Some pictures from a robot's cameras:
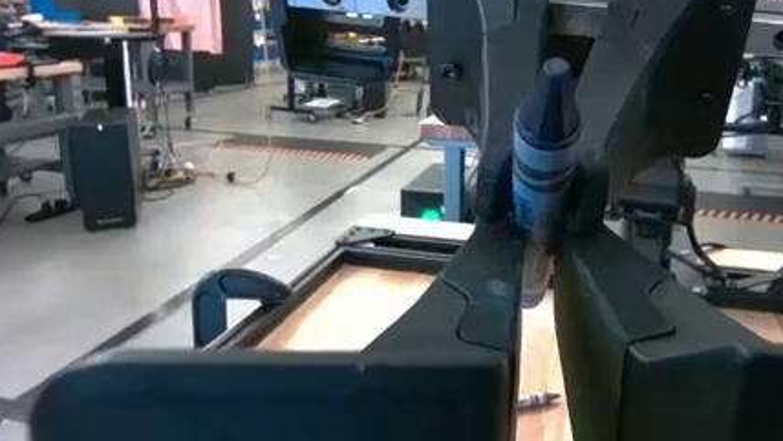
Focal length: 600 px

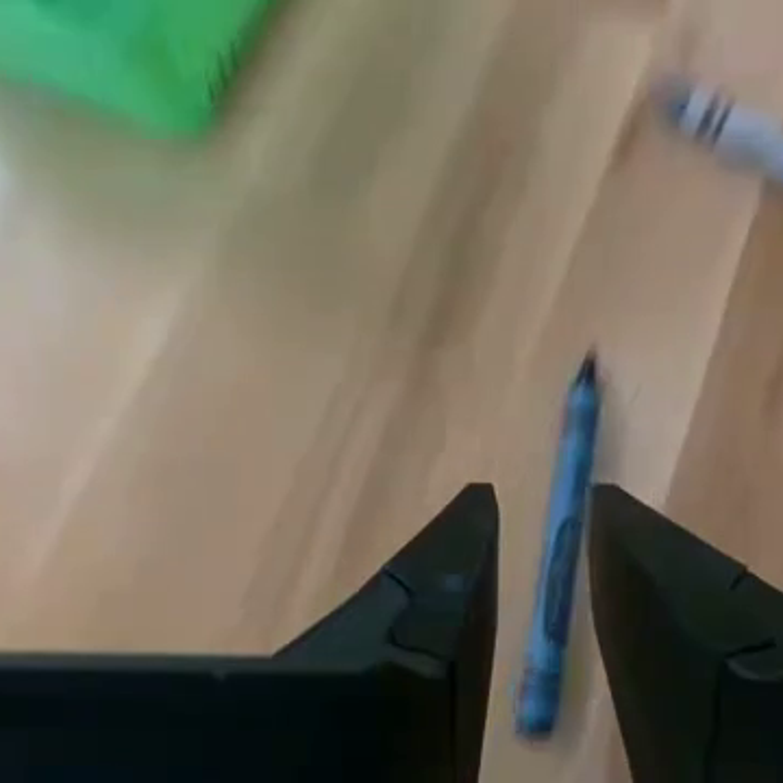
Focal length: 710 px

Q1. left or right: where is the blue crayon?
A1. right

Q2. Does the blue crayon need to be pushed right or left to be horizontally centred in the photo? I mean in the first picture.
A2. left

